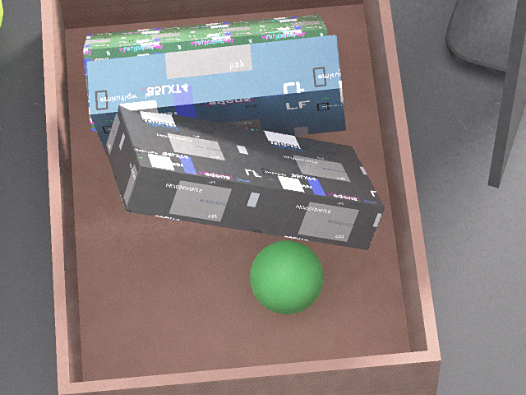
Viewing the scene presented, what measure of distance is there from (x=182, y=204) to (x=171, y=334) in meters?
0.16

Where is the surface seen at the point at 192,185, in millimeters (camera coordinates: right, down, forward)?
(-48, -8, 1385)

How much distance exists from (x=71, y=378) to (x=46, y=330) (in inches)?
5.53

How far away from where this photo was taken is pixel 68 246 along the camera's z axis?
57.99 inches

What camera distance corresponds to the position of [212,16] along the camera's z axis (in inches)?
64.94

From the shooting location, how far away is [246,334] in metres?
1.51

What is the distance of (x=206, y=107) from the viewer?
1445 mm

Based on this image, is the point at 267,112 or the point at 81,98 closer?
the point at 267,112

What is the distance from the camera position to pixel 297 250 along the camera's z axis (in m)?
1.49

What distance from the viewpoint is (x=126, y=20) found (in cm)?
164.3

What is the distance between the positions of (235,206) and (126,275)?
0.556 feet

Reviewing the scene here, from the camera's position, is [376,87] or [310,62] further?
[376,87]

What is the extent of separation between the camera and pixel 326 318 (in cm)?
151.8

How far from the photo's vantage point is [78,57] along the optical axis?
163.3 centimetres

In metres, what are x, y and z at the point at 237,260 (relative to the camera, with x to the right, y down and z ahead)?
(-0.019, 0.048, 1.543)

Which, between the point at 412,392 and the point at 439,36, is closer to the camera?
the point at 412,392

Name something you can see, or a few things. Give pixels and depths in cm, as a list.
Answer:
- ball [286,277]: 147.7 cm

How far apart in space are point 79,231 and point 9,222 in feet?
0.18
